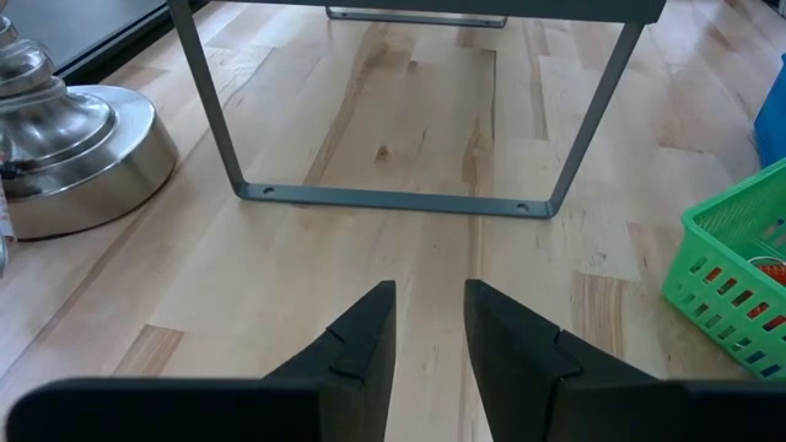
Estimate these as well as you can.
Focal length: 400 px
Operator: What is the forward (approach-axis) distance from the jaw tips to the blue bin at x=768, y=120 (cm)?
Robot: 22.5 cm
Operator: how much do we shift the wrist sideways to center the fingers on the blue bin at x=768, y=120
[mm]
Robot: 282 mm to the right
